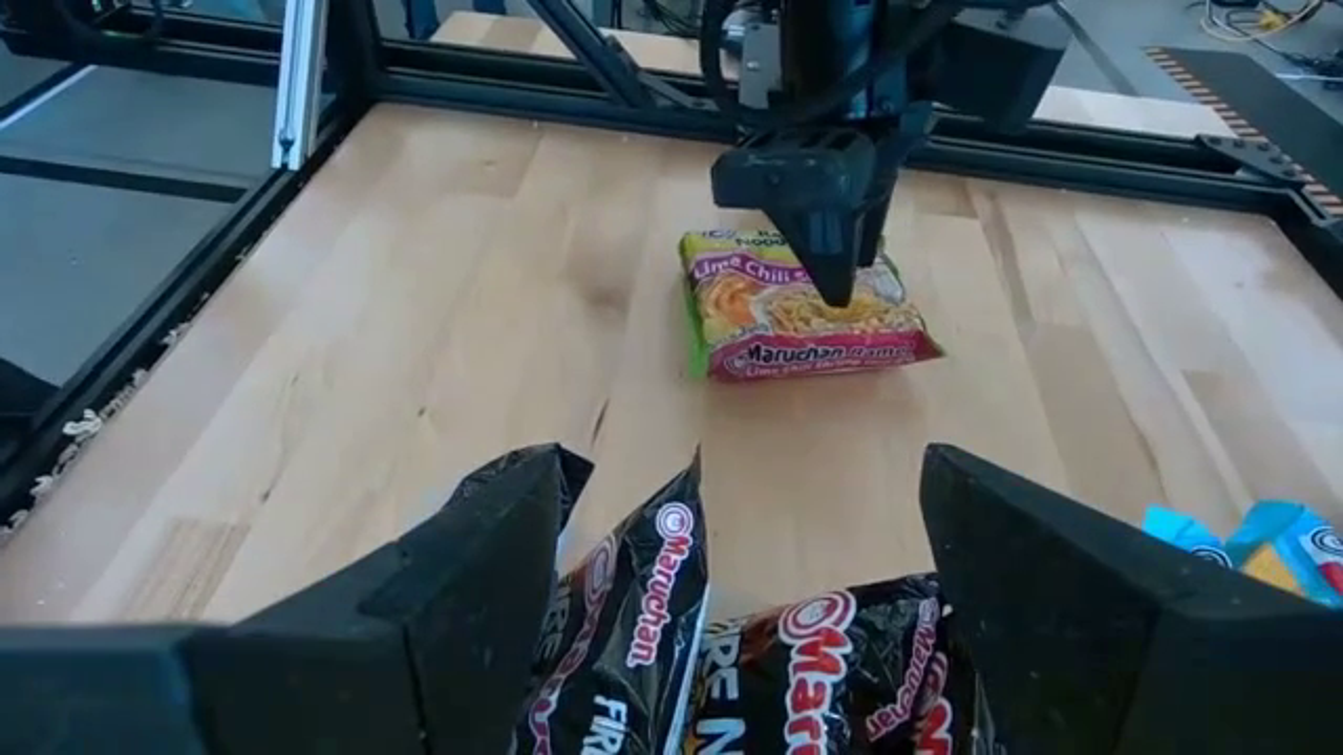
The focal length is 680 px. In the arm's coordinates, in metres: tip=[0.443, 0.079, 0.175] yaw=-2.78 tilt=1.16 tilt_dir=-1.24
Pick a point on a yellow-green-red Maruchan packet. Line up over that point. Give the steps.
Yellow-green-red Maruchan packet: pixel (766, 332)
Spot straight below the gripper: (689, 687)
Error right in the image ≈ 0.048 m
Error up in the image ≈ 0.202 m
Image right, in the arm's axes = (cos(yaw), sin(yaw)) = (cos(-2.78), sin(-2.78)) = (-0.935, -0.354)
Image up, in the arm's axes = (-sin(yaw), cos(yaw)) = (0.354, -0.935)
Move = error right × image right + error up × image up = 0.048 × (-0.935, -0.354) + 0.202 × (0.354, -0.935) = (0.027, -0.206) m
New position = tip + move = (0.443, 0.079) + (0.027, -0.206) = (0.470, -0.127) m
Length of the move = √(0.027² + (-0.206)²) = 0.208 m
Lined up to begin with (within 0.02 m)? 0.208 ≥ 0.02, so no
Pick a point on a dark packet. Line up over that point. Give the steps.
Dark packet: pixel (808, 678)
Spot straight below the gripper: (689, 687)
Error right in the image ≈ 0.031 m
Error up in the image ≈ 0.004 m
Image right, in the arm's axes = (cos(yaw), sin(yaw)) = (cos(-2.78), sin(-2.78)) = (-0.935, -0.354)
Image up, in the arm's axes = (-sin(yaw), cos(yaw)) = (0.354, -0.935)
Move = error right × image right + error up × image up = 0.031 × (-0.935, -0.354) + 0.004 × (0.354, -0.935) = (-0.028, -0.015) m
New position = tip + move = (0.443, 0.079) + (-0.028, -0.015) = (0.415, 0.064) m
Length of the move = √((-0.028)² + (-0.015)²) = 0.032 m
Lined up to begin with (within 0.02 m)? 0.032 ≥ 0.02, so no
